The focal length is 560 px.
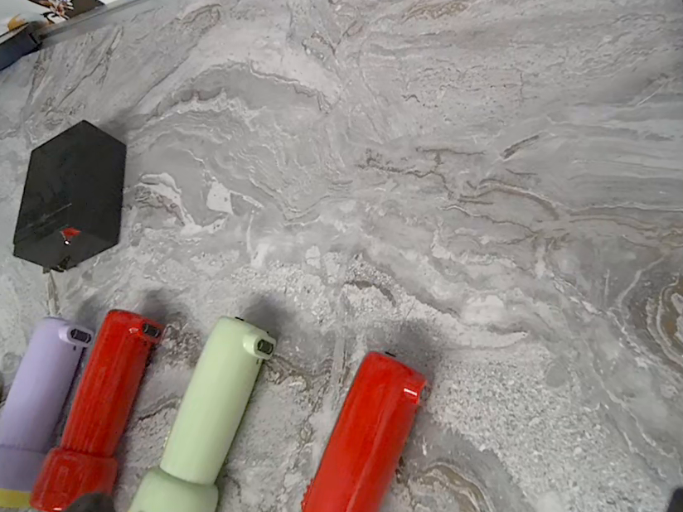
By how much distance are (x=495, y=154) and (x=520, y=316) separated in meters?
0.094

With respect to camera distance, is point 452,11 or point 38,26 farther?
point 38,26

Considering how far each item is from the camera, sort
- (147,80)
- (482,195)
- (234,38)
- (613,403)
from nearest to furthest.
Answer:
(613,403) < (482,195) < (234,38) < (147,80)

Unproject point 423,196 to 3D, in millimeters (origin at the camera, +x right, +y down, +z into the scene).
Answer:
(53, -35, 343)

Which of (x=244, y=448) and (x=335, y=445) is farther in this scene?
(x=244, y=448)

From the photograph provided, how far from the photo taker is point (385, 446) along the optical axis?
281 millimetres

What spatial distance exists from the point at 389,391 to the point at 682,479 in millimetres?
134

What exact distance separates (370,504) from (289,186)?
0.692 feet

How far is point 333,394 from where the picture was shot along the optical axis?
336 millimetres

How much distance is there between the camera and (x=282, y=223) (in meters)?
0.401

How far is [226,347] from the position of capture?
1.140 feet

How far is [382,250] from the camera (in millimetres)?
348

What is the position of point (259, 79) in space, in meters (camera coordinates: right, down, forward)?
(-0.066, -0.139, 0.464)

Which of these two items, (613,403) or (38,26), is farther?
(38,26)

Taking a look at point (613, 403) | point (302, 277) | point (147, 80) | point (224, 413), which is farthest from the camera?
point (147, 80)

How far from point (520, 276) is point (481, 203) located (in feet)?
0.160

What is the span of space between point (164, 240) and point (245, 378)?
16.3 centimetres

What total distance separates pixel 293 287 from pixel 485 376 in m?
0.144

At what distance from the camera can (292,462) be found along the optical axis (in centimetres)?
33.8

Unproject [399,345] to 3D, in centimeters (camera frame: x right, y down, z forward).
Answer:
(3.5, 4.7, 32.2)

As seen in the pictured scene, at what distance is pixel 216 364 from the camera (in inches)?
13.67

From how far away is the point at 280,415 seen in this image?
35.2cm

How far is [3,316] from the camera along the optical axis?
54.9 cm
